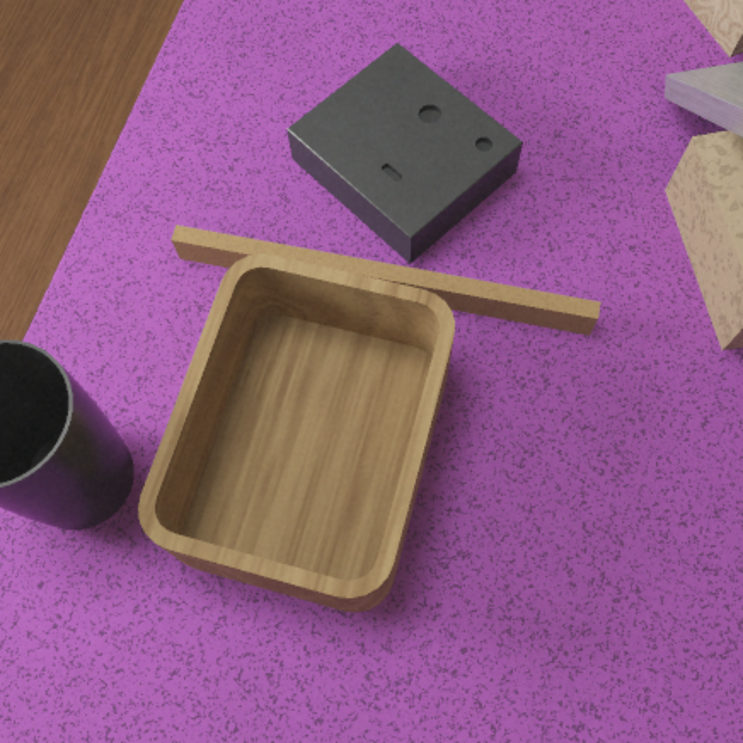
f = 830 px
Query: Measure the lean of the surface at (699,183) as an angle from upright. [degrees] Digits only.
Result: 1
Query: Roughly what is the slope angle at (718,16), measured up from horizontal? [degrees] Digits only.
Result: 90
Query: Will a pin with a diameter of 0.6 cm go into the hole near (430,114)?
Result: Yes.
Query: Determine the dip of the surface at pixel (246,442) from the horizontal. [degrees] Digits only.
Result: 0
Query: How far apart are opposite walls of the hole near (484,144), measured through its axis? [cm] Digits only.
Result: 0.8
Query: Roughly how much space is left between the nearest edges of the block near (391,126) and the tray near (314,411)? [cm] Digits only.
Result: 3.6
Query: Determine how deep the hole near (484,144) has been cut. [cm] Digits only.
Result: 0.4
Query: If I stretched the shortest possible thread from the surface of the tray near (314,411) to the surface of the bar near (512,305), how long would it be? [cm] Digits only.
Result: 1.4
